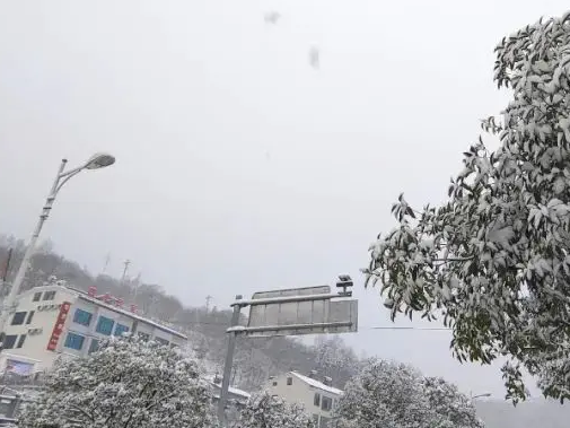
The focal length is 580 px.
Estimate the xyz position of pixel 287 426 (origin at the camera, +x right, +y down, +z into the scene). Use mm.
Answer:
(577, 13018, 38621)

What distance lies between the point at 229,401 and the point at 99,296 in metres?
26.3

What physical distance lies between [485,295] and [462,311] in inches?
37.6

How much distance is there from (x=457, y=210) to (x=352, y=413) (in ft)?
123

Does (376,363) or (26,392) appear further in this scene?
(376,363)

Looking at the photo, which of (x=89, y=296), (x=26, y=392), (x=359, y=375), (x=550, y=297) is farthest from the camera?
(x=89, y=296)

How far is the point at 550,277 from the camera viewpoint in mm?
6556

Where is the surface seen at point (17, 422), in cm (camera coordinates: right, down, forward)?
(-1062, 842, 2802)

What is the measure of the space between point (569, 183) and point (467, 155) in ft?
5.58

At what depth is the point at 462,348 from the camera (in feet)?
30.1

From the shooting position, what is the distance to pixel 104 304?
7720cm

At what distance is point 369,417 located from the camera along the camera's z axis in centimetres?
4113

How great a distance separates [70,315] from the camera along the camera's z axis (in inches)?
2896

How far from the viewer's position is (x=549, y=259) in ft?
20.4

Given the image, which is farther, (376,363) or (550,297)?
(376,363)

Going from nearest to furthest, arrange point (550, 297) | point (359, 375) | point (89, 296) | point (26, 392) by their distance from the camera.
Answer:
point (550, 297) < point (26, 392) < point (359, 375) < point (89, 296)

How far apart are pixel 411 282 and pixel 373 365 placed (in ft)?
126

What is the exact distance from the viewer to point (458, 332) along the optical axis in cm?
879

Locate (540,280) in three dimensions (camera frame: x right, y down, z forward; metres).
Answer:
(2.93, 0.77, 6.34)

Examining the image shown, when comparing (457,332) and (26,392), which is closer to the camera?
(457,332)

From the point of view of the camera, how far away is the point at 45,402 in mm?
27601

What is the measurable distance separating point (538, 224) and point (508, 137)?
56.1 inches

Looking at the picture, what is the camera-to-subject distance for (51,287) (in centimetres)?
7698
